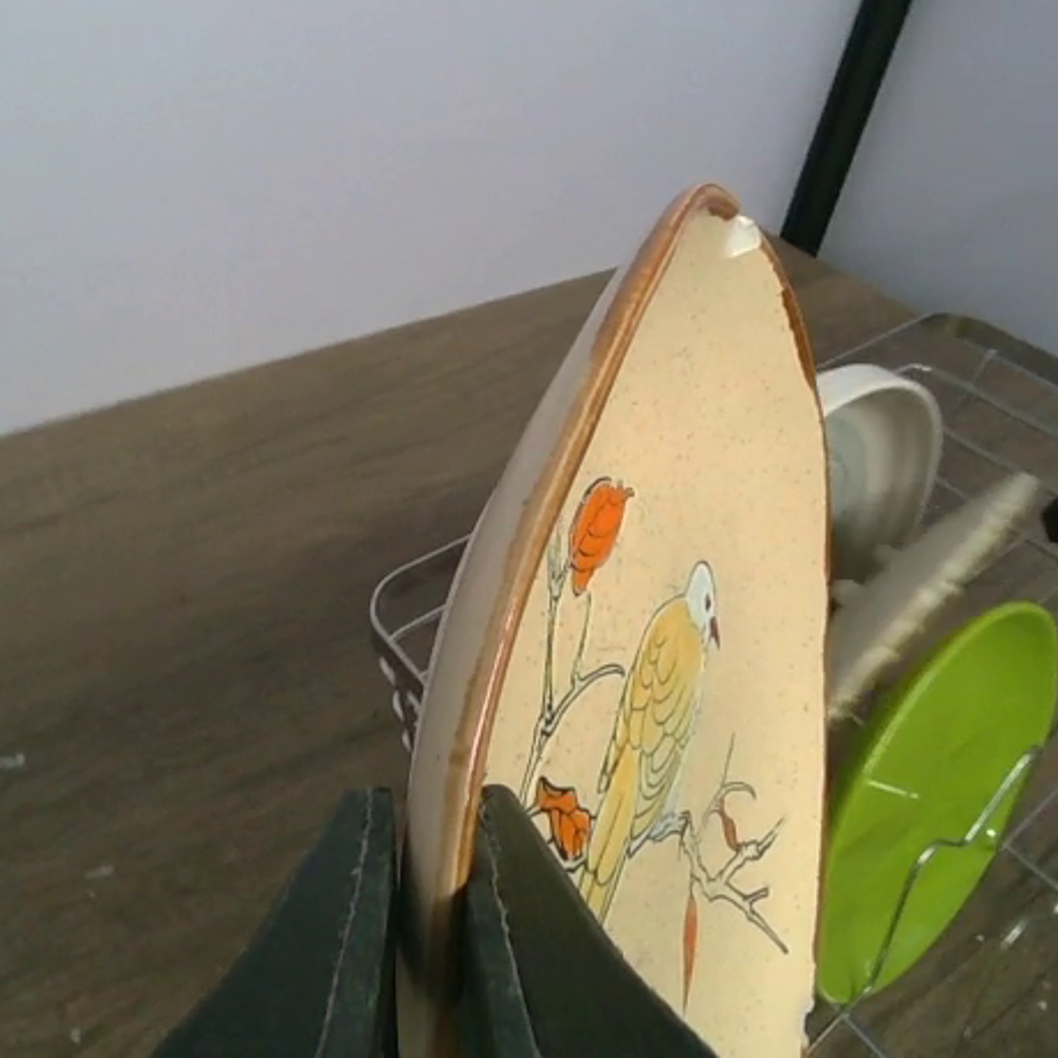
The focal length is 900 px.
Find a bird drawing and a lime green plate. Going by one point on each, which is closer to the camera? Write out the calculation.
Bird drawing: pixel (654, 725), depth: about 15.7 cm
Lime green plate: pixel (946, 737), depth: about 28.1 cm
Depths: 15.7 < 28.1
Closer to the camera: bird drawing
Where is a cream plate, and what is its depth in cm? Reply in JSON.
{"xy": [654, 516], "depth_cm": 15.4}
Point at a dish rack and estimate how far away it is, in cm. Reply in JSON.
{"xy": [1047, 898], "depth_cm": 36.6}
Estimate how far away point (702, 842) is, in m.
0.183
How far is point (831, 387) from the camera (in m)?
0.277
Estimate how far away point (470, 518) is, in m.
0.519
